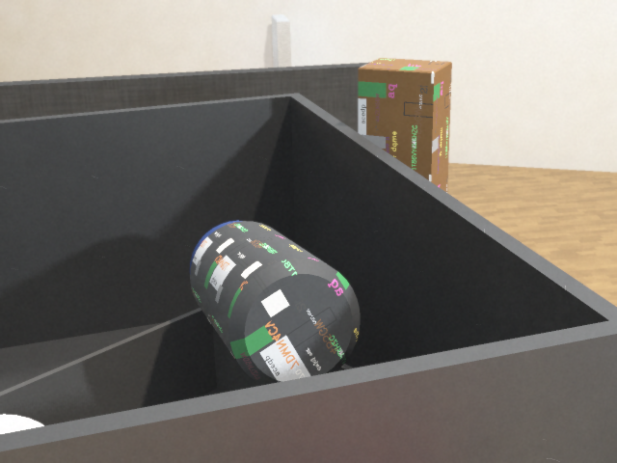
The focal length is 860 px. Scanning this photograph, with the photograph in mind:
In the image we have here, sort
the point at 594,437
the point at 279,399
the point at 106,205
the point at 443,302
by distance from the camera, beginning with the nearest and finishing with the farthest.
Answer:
the point at 279,399
the point at 594,437
the point at 443,302
the point at 106,205

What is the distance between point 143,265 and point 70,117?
0.123 meters

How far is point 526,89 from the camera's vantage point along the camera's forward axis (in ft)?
11.361

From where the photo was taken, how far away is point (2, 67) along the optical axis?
4.117 metres

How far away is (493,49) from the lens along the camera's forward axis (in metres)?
3.445

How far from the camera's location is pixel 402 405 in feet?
0.868

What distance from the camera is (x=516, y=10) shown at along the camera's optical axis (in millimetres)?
3367

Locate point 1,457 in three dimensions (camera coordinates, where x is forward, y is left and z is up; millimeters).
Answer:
(230, 82, -61)

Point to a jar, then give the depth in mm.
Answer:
(274, 303), 394 mm

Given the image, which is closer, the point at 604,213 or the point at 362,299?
the point at 362,299

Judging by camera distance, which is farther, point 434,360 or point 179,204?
point 179,204

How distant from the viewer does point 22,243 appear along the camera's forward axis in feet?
1.996

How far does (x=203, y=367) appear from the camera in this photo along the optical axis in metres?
0.552

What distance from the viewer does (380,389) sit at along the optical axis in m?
0.260

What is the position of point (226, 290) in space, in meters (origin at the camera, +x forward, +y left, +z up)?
(0.415, 0.040, -0.029)

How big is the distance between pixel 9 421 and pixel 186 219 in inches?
9.75

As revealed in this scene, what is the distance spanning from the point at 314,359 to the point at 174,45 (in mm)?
3586

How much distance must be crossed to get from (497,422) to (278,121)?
1.289 feet
